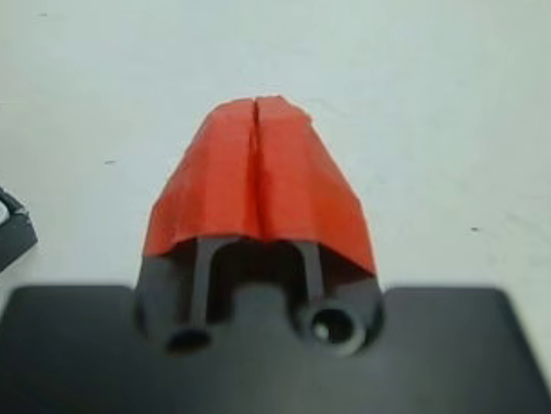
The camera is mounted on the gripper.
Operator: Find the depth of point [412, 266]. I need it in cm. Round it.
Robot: ~20 cm.
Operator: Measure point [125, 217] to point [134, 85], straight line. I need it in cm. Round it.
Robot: ~7 cm.
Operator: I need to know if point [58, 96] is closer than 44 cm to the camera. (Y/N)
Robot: Y.
